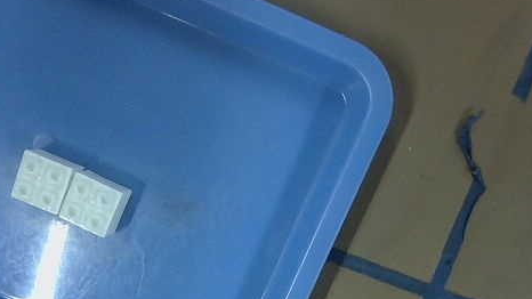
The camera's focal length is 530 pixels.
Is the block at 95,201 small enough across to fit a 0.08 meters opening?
yes
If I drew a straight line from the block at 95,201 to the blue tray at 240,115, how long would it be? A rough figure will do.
11 centimeters
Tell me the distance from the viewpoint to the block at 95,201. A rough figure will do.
33 centimeters
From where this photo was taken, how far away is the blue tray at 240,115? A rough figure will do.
34 centimeters
